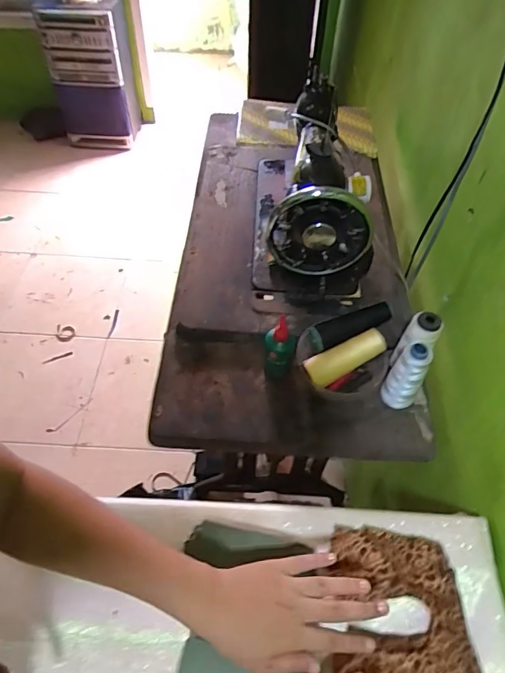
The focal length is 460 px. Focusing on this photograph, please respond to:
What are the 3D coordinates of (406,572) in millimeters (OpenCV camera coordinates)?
(164, 253, 497)

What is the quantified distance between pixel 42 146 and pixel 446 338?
7.451 ft

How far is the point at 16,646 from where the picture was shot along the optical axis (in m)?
0.471

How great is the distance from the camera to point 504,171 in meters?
0.586

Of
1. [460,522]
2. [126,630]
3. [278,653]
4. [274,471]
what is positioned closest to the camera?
[278,653]

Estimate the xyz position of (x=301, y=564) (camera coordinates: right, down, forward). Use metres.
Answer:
(0.046, 0.214, 0.436)

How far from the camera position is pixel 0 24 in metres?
2.026

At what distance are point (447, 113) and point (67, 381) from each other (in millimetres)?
1259

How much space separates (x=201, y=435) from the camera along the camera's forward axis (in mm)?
629

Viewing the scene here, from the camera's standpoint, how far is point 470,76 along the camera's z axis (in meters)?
0.699

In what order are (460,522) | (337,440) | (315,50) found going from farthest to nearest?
(315,50) → (337,440) → (460,522)

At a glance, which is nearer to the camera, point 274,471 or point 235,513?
point 235,513

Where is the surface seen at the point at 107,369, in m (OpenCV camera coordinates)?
(-0.472, 0.107, 1.512)

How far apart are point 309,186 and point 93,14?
177.4 centimetres

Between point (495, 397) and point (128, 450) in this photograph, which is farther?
point (128, 450)

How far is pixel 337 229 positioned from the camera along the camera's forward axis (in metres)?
0.615

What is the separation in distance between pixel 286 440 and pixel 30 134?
2.323m

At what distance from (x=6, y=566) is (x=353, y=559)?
0.377 m

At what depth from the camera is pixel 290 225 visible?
2.023ft

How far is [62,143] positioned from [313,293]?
2042mm

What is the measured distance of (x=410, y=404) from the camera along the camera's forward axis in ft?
2.115

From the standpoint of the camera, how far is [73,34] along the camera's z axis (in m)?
1.864

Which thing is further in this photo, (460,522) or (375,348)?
(375,348)
